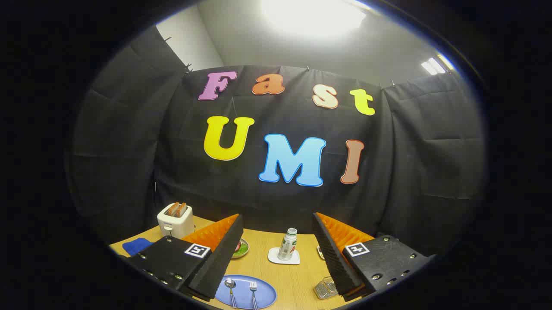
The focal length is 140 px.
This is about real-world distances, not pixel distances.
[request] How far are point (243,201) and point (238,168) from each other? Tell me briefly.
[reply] About 8.4 in, straight-line.
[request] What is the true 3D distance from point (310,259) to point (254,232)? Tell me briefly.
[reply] Around 14.2 in, point to point.
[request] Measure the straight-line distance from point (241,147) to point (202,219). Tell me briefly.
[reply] Roughly 22.1 in in a straight line.
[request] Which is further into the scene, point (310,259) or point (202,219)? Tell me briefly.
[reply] Point (202,219) is the farther one.
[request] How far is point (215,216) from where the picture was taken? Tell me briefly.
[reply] Estimated at 28.3 in.
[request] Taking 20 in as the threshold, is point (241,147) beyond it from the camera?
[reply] Yes
